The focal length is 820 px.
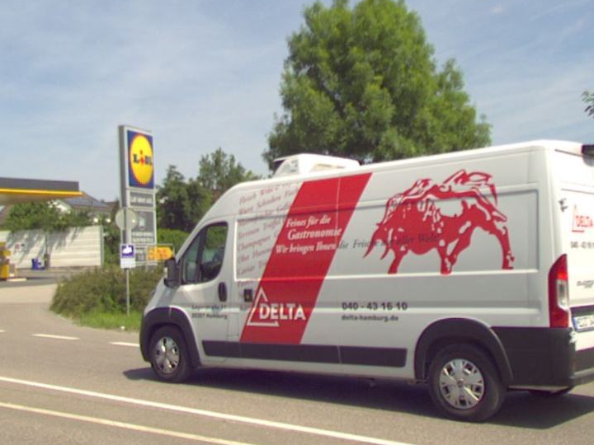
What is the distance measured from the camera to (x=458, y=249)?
7.65m

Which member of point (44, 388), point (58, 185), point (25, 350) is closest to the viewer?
point (44, 388)

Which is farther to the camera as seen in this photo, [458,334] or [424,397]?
[424,397]

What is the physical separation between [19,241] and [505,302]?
63585 millimetres

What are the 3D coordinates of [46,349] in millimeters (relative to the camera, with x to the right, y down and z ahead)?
(-4575, 2265, 14602)

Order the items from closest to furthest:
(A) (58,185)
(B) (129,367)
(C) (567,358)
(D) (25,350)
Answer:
(C) (567,358), (B) (129,367), (D) (25,350), (A) (58,185)

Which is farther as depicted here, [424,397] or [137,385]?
[137,385]

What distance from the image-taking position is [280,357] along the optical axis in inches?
355

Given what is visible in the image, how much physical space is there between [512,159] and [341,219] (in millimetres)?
1858

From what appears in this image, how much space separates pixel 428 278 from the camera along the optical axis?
25.6ft

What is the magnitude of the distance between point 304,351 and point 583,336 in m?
2.95

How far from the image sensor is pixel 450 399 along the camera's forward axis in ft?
29.1

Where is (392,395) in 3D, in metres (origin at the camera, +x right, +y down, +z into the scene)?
(1.02, 1.84, 8.99)

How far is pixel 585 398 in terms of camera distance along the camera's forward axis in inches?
271

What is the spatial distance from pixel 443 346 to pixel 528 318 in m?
0.85

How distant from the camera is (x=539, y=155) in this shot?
287 inches

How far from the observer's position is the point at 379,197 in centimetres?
823

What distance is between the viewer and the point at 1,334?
60.6ft

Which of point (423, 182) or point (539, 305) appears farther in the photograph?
point (423, 182)

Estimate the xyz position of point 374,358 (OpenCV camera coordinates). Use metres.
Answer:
(0.75, 1.31, 8.15)

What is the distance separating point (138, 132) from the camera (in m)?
28.9

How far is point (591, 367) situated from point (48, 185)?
46.4 metres

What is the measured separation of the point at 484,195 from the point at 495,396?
2548 mm
